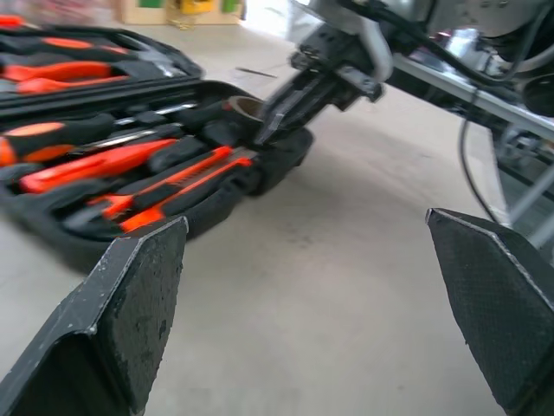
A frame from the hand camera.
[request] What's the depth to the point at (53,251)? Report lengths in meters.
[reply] 0.175
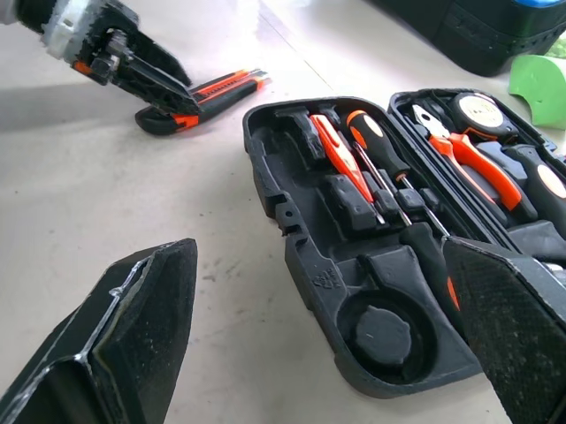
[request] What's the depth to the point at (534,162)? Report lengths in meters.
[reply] 0.308
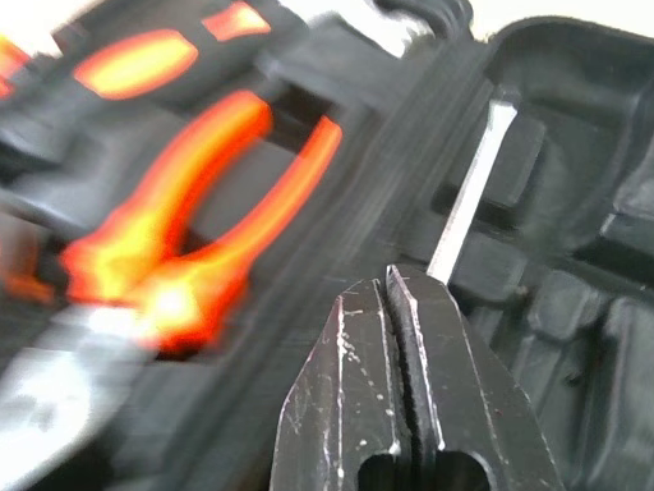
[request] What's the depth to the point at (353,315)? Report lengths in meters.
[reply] 0.073
